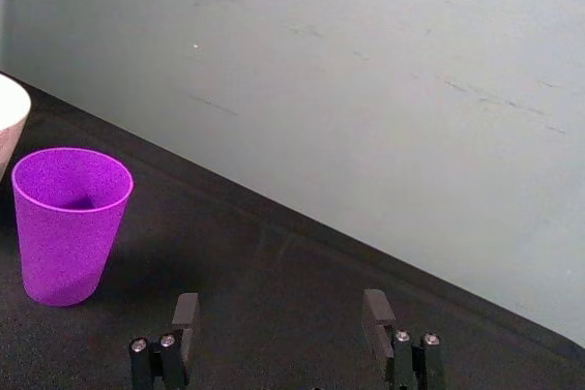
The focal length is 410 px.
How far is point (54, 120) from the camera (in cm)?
43.4
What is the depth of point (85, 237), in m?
0.22
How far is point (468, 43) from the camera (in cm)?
58.9
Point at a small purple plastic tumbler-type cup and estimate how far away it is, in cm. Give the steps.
Pixel: (72, 190)
Opposite edges: (69, 148), (85, 297)
Span in pixels = √((85 - 69)² + (297 - 148)²) = 150 px
Real span ≈ 9.4 cm
Distance from the camera = focal length · real span / span in pixels = 410 · 9.4 / 150 = 25.7 cm
